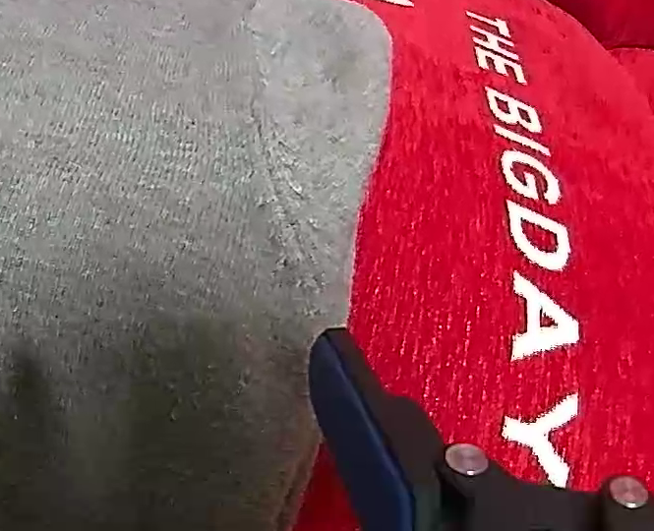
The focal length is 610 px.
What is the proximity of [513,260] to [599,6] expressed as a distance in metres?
0.425

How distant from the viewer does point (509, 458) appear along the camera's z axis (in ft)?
0.674

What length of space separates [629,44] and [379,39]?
0.473 meters

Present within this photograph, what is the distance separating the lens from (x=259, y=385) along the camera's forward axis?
142 millimetres

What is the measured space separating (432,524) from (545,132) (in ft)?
0.944

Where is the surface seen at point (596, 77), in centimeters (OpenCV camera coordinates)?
(21.5, -13.1, 41.7)

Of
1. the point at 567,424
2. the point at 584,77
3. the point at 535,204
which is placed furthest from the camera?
the point at 584,77

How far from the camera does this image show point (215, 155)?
0.553ft

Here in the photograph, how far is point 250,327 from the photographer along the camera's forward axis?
0.481ft

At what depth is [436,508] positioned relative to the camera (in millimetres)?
81

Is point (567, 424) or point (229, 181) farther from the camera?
point (567, 424)

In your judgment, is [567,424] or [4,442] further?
[567,424]

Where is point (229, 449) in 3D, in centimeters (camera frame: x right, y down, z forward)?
(-2.0, 4.3, 13.4)

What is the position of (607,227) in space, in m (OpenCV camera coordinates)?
(0.145, -0.014, 0.285)

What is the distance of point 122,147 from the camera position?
16.2 centimetres

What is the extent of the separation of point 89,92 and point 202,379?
0.321ft

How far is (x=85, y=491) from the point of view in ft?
0.411

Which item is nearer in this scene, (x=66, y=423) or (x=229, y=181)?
(x=66, y=423)

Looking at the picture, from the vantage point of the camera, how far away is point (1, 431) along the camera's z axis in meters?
0.125

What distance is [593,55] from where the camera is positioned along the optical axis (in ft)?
1.498

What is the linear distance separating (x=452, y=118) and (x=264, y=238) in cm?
18.0

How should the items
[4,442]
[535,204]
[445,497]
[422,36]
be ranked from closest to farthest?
[445,497], [4,442], [535,204], [422,36]

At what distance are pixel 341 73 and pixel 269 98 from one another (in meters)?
0.035
